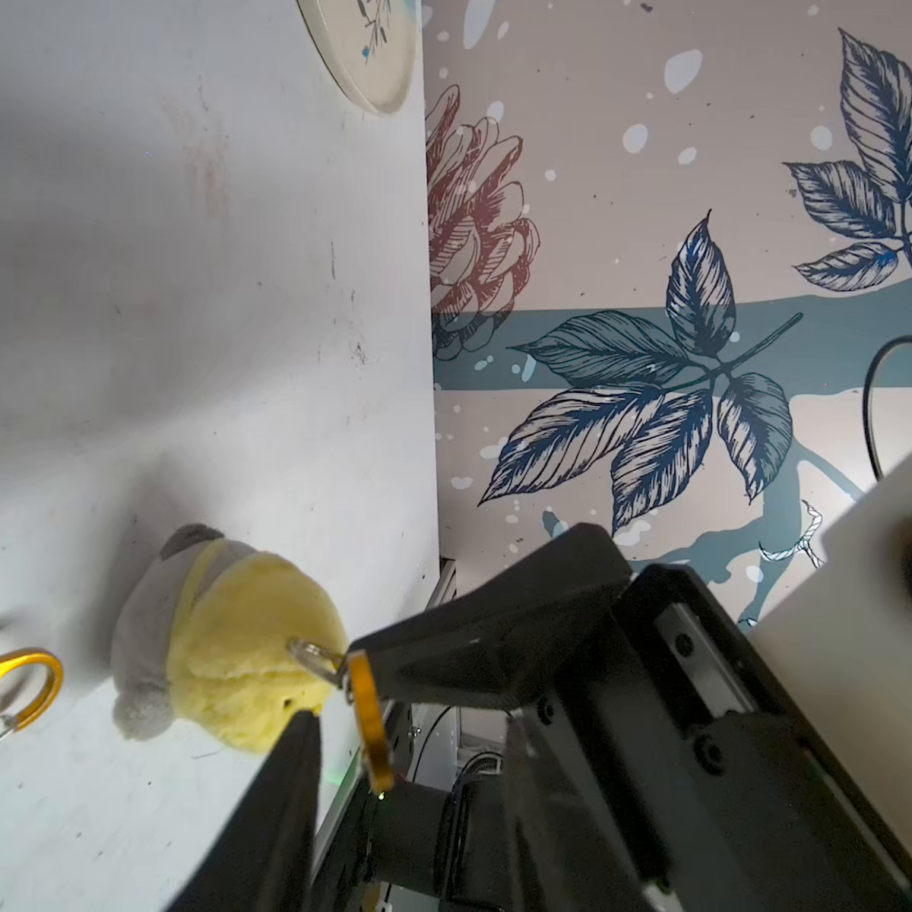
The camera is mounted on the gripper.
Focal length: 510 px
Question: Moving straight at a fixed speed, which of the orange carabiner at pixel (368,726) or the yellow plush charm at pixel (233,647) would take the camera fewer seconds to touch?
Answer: The orange carabiner.

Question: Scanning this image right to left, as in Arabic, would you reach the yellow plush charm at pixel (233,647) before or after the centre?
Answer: After.

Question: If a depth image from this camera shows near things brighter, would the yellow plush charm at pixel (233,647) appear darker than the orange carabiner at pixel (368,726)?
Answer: Yes.

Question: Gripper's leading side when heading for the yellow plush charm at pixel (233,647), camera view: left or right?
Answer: Left.

